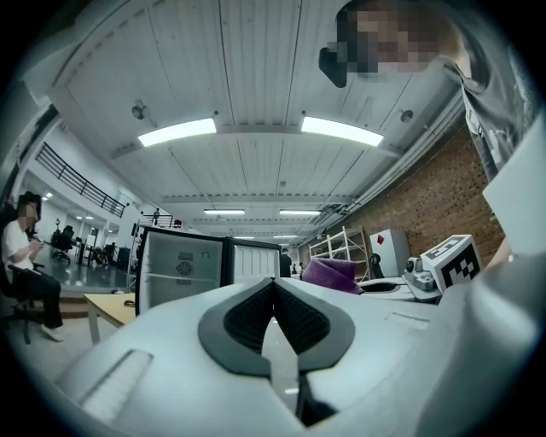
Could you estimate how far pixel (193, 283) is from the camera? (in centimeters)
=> 64 centimeters, roughly.
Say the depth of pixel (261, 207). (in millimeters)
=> The depth is 3718 millimeters.
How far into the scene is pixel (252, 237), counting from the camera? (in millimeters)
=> Looks like 4751 millimeters.
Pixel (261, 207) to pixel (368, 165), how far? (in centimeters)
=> 288 centimeters or so.
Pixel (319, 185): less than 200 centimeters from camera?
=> No
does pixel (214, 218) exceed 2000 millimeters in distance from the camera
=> Yes
